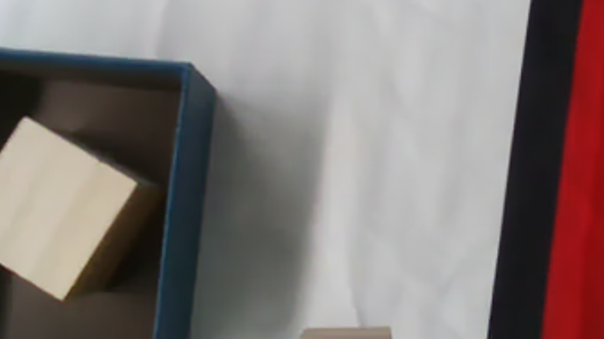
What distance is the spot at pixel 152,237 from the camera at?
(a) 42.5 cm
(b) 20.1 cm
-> (a) 42.5 cm
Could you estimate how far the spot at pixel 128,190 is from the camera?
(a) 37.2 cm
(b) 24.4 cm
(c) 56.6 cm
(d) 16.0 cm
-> (a) 37.2 cm
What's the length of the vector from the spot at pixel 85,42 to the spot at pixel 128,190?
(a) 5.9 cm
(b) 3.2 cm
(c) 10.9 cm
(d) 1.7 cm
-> (c) 10.9 cm
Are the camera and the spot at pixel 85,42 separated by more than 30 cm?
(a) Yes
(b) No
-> (a) Yes
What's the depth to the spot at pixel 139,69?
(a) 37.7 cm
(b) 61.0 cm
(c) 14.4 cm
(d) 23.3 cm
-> (a) 37.7 cm
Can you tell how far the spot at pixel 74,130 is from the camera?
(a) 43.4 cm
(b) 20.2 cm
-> (a) 43.4 cm
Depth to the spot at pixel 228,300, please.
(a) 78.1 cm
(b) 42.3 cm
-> (b) 42.3 cm
